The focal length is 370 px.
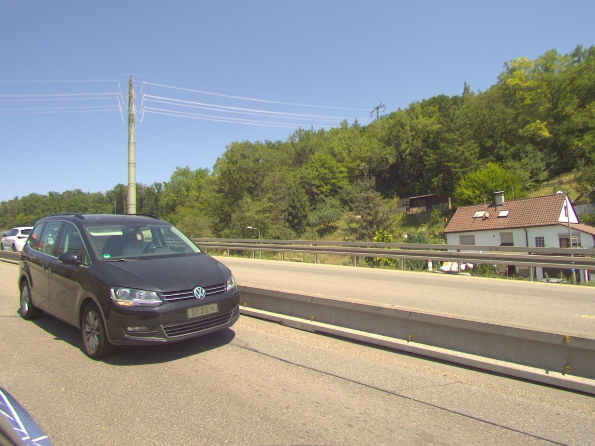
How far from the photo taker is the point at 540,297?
7.61m

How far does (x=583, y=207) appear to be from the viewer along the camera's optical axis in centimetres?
4235

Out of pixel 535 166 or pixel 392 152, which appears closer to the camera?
pixel 535 166

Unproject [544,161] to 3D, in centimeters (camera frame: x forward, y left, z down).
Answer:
(5723, -3859, -930)

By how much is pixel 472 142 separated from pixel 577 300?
2209 inches

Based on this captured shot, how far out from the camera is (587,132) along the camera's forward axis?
64092mm

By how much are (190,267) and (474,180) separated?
50.7 m

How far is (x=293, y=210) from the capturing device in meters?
72.5

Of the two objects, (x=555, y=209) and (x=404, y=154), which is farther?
(x=404, y=154)

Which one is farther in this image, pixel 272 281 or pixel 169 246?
pixel 272 281

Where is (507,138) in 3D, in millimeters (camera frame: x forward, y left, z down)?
(62905, -36040, -14115)

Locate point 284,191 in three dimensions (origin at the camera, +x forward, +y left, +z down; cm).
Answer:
(7357, 250, -595)

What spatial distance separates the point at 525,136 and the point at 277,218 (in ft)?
140

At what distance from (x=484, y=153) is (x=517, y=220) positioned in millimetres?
30031

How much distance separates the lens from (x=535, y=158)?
56.9 m

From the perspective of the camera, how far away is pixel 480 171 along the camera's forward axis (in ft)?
177

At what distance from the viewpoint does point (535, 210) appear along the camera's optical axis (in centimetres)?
3570

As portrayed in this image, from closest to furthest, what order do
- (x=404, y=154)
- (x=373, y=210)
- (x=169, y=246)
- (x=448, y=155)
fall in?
(x=169, y=246), (x=373, y=210), (x=448, y=155), (x=404, y=154)

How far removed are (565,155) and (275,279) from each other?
217ft

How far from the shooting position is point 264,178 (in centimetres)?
8001

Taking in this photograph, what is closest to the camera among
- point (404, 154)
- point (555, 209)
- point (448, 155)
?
point (555, 209)

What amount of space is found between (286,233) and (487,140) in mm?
38494

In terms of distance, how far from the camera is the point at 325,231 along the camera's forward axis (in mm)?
73107
